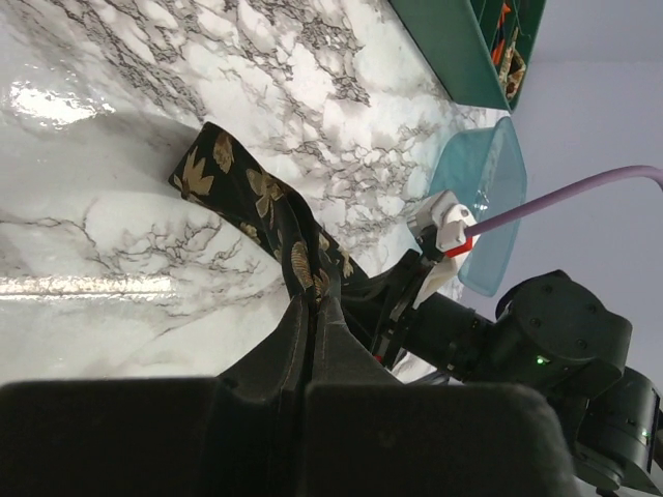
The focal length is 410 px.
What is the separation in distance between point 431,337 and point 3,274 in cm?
27.4

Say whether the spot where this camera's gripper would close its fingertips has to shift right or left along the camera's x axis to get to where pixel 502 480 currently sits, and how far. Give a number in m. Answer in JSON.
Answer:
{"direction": "right", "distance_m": 0.018}

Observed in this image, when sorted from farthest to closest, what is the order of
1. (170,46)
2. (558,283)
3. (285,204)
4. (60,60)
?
(558,283) → (170,46) → (60,60) → (285,204)

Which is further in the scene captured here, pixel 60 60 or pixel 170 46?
pixel 170 46

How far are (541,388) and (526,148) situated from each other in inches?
30.30

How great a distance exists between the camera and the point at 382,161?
1.549 ft

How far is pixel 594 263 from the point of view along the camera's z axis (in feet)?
2.714

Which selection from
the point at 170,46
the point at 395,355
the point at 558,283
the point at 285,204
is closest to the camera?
the point at 285,204

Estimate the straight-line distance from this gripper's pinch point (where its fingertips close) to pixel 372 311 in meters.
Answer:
0.202

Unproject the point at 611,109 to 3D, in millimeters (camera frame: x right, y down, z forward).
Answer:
(570, -297, 824)

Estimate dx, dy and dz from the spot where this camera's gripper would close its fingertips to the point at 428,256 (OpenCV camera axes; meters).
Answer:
(0.071, -0.017, 0.129)

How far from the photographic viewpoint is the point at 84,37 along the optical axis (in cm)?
20.0

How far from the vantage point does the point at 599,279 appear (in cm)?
82.2

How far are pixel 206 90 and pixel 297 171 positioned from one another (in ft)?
0.363

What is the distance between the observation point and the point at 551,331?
0.787ft

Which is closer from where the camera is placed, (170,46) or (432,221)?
(170,46)

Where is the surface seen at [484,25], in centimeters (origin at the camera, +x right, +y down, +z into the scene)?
(18.1, -27.6, 48.6)

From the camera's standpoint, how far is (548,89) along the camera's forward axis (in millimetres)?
889

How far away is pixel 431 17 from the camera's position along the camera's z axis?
399 mm

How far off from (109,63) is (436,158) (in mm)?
473

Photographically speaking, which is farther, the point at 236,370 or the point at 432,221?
the point at 432,221

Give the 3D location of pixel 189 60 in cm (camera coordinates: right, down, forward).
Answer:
(-8.9, -11.9, 24.7)

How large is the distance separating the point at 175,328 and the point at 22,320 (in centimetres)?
9.6

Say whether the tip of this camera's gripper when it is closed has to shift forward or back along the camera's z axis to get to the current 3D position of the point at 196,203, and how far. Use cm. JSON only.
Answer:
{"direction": "forward", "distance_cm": 11.7}

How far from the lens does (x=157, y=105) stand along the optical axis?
23.9 cm

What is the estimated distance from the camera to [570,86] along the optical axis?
34.13 inches

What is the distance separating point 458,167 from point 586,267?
461mm
